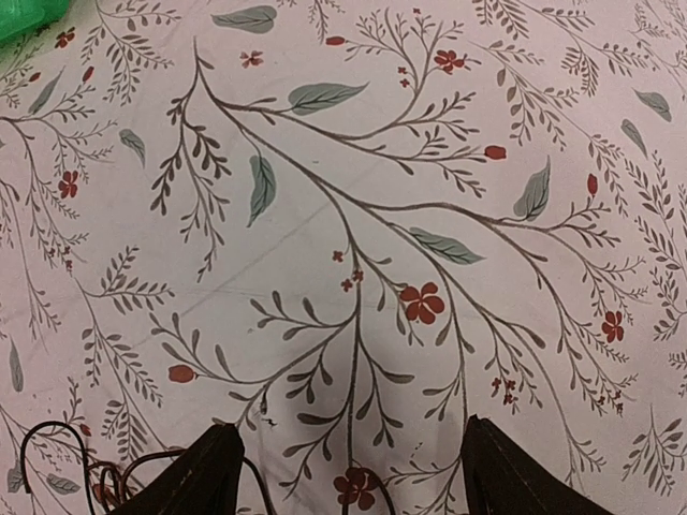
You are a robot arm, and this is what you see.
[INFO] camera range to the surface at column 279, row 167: 0.135 metres
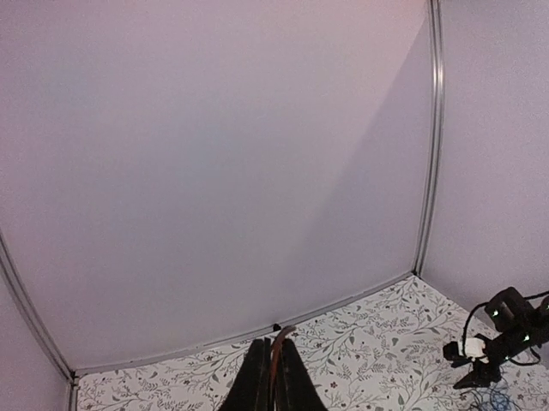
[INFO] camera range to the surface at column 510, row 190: 0.605 metres
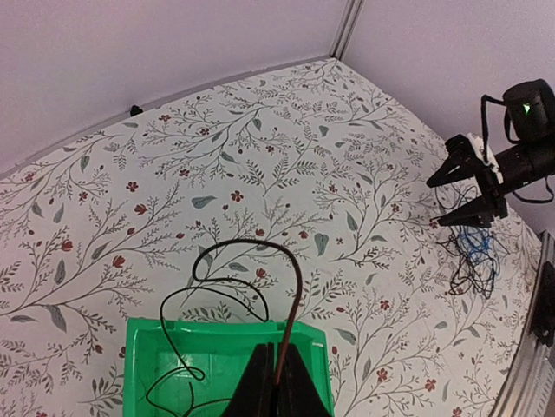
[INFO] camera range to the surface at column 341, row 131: 0.517 metres
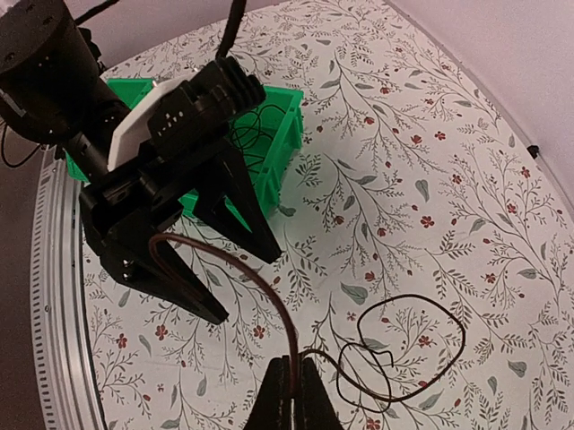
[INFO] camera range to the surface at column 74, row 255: 0.391 metres
